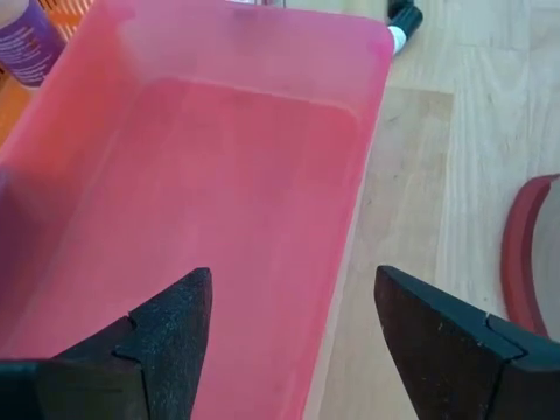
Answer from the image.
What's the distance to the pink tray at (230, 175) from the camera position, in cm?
25.1
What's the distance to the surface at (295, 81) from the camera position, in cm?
26.1
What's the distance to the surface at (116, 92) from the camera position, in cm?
26.2
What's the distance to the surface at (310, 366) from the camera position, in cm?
20.0
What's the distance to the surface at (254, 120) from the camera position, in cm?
26.6
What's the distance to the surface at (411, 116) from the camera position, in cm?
26.1
